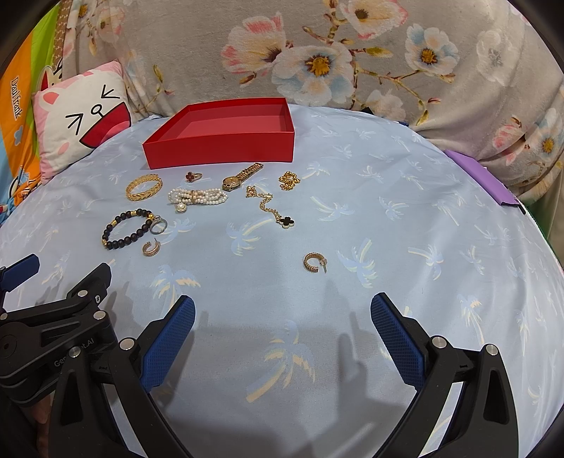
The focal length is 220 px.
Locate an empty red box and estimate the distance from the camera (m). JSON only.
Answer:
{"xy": [218, 147], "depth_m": 0.288}

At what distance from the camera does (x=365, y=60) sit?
396 millimetres

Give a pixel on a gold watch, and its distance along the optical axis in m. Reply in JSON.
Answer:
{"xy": [240, 177], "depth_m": 0.273}

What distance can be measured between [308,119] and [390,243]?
0.36 meters

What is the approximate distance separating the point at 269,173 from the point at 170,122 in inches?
10.32

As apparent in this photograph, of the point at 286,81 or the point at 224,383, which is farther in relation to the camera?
the point at 286,81

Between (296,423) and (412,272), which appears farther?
(412,272)

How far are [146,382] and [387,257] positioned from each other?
0.20 meters

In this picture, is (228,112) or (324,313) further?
(228,112)

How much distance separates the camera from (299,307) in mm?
148

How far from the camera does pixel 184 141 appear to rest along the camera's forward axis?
0.27 meters

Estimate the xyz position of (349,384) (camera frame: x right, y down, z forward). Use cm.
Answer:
(4.1, 9.1, 10.8)

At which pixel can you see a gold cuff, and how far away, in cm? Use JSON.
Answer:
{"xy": [143, 188], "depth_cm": 26.0}

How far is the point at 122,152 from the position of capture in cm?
37.6

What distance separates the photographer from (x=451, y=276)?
0.17m

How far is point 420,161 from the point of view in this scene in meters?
0.38

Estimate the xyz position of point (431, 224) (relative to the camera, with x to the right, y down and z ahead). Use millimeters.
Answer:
(181, -16, 222)

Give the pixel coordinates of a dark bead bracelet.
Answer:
[128, 230]

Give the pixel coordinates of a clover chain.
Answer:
[287,222]

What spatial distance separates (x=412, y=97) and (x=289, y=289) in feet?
2.05

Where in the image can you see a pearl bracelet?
[196,198]

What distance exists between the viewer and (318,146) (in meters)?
0.36

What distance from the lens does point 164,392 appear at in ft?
0.31
